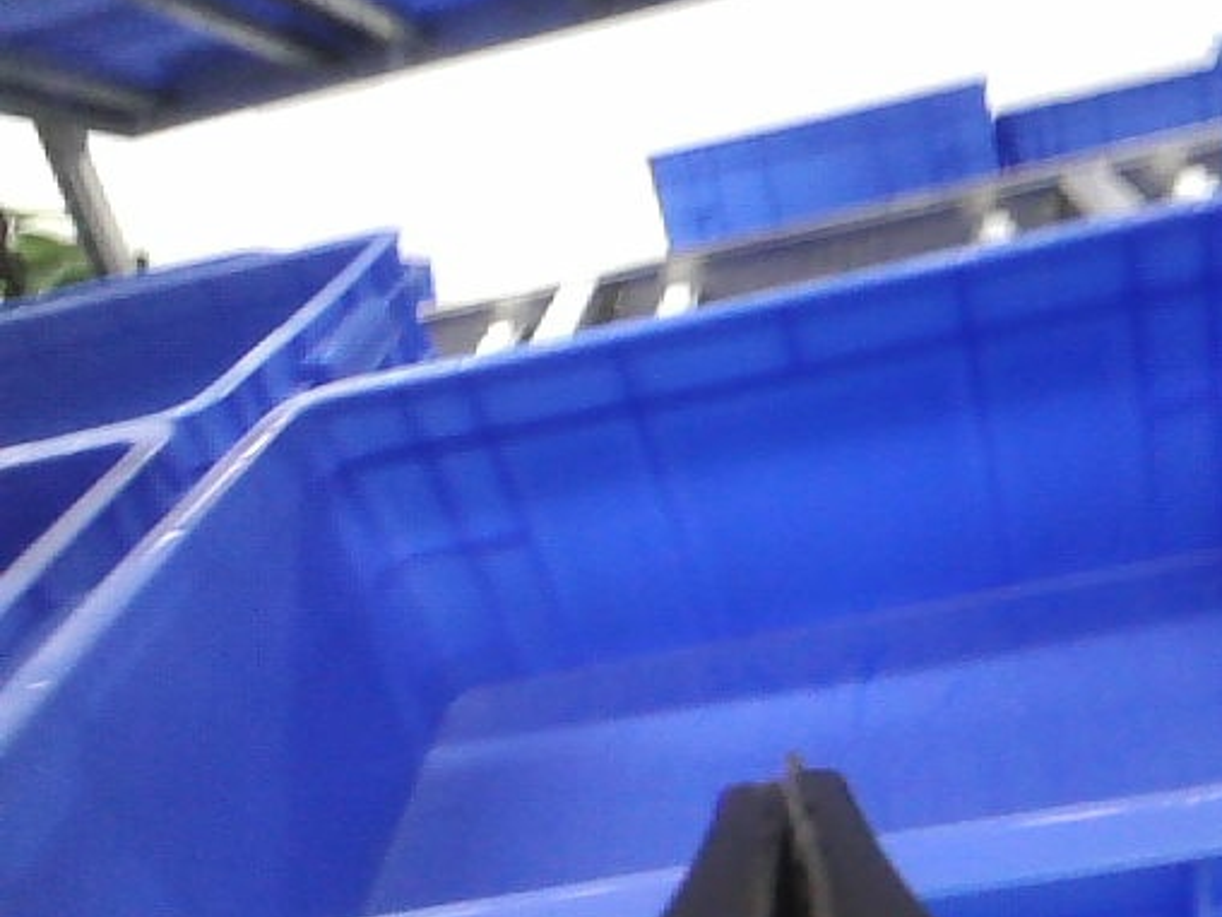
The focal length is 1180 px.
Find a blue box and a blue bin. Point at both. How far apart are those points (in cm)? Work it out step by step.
Blue box: pixel (1050, 131), depth: about 175.0 cm
Blue bin: pixel (739, 186), depth: about 149.7 cm
Gap in the image plane: about 47.7 cm
Depth gap = 175.0 - 149.7 = 25.3 cm
Total distance = sqrt(gap in the image plane^2 + depth gap^2) = sqrt(47.7^2 + 25.3^2) = 54.0 cm
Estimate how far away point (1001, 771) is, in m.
0.44
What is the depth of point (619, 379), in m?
0.48
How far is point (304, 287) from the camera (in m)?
0.80
